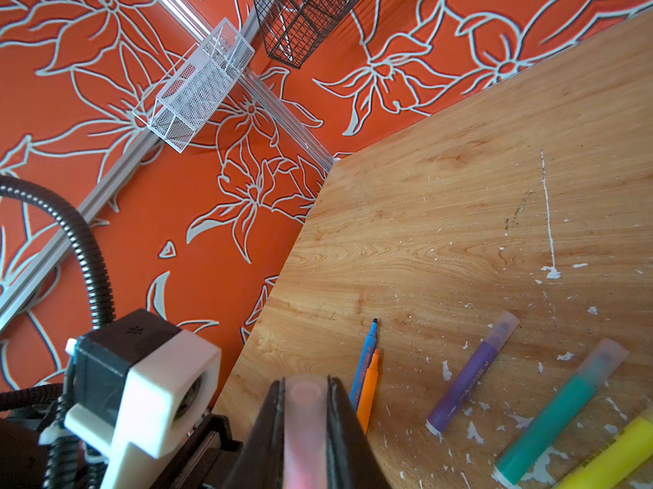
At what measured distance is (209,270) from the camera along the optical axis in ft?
2.17

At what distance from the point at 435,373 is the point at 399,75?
55.5 centimetres

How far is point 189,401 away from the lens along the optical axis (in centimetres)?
10.5

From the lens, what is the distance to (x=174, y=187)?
0.62 meters

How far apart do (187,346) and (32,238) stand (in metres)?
0.60

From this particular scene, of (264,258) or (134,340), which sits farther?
(264,258)

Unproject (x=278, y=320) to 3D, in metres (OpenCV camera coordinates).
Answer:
(-0.108, 0.156, 0.603)

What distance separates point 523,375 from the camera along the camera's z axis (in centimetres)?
26.3

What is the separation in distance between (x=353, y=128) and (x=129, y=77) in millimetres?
551

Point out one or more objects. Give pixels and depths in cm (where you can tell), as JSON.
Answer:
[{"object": "clear cap", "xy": [305, 392]}, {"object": "blue pen", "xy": [365, 364], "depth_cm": 37.3}]

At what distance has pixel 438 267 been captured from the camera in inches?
15.22

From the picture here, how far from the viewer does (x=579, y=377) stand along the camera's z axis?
22.9 centimetres

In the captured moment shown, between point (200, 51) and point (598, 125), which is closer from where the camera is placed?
point (598, 125)

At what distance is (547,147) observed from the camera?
0.37 meters

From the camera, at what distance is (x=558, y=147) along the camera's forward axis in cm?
35.8

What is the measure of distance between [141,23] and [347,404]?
2.820 ft

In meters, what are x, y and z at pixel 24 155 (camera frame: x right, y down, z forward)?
(-0.562, -0.155, 0.463)
